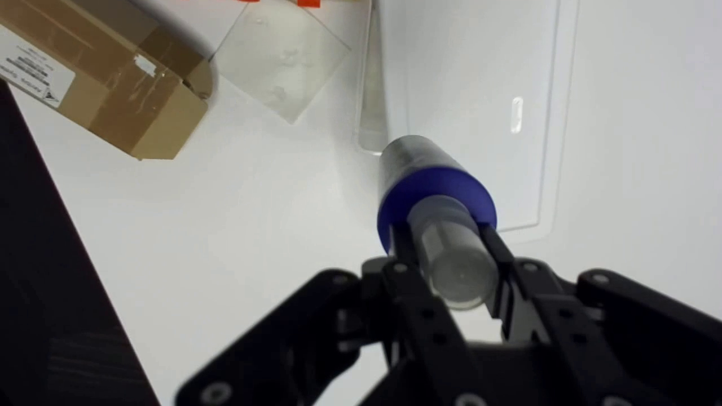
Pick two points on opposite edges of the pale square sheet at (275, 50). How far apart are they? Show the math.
Real size: about 12.4 cm
Edge pixels: (236, 23), (323, 85)
Size in the image = sqrt((323 - 236)^2 + (85 - 23)^2) = 107 px
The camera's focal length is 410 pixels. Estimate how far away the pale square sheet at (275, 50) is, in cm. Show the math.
Depth = focal length * real size / size in the image = 410 * 12.4 / 107 = 47.5 cm
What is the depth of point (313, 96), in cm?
53.9
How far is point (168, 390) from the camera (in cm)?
72.4
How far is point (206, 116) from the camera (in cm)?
53.1
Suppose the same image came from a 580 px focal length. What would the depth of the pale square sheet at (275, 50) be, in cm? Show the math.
Depth = focal length * real size / size in the image = 580 * 12.4 / 107 = 67.2 cm
